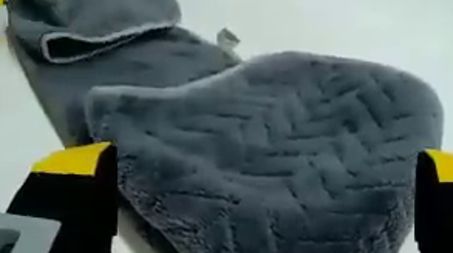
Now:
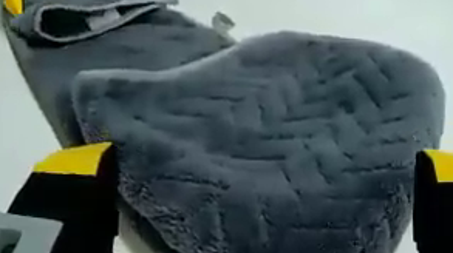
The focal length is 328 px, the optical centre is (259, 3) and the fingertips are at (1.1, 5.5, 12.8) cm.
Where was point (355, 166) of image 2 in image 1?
[357, 183]
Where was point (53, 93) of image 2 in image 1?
[63, 106]
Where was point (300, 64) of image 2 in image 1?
[303, 83]
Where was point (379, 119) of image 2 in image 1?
[381, 138]
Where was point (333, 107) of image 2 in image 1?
[337, 126]
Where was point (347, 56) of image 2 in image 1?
[349, 76]
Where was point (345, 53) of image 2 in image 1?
[348, 73]
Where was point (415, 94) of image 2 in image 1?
[416, 115]
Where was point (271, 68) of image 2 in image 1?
[276, 87]
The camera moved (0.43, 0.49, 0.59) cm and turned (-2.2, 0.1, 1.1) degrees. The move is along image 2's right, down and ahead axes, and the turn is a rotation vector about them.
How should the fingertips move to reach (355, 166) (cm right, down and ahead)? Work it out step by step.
Match in image 1: (357, 183)
Lens distortion: too large to triangulate
Estimated depth ≈ 12.1 cm
Right of the camera ≈ 4.0 cm
Down from the camera ≈ 6.8 cm
From the fingertips = (right, down, depth) - fingertips = (4.0, 6.8, 12.1) - (1.1, 5.5, 12.8) = (2.9, 1.3, -0.7) cm
Between the fingers? maybe
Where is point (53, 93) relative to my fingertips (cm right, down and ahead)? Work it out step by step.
Match in image 1: (63, 106)
Lens distortion: too large to triangulate
Estimated depth ≈ 17.9 cm
Right of the camera ≈ -13.6 cm
Down from the camera ≈ 5.9 cm
From the fingertips = (right, down, depth) - fingertips = (-13.6, 5.9, 17.9) - (1.1, 5.5, 12.8) = (-14.7, 0.4, 5.1) cm
Between the fingers? no
